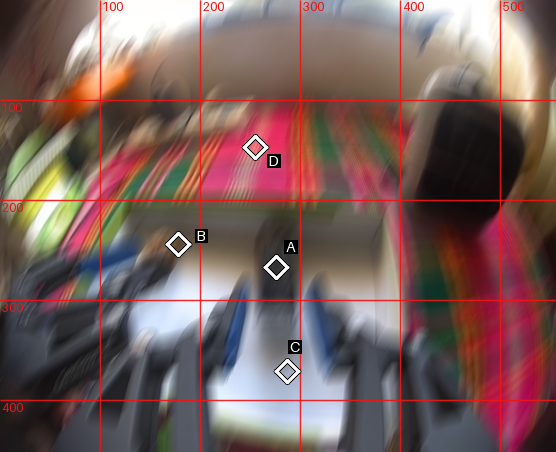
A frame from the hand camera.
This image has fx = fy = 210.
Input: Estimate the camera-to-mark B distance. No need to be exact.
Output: 0.18 metres.
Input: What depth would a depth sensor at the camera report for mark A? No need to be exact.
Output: 0.13 metres.
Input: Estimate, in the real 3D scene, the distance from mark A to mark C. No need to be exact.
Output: 0.07 metres.
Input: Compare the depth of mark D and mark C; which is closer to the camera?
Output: Mark C.
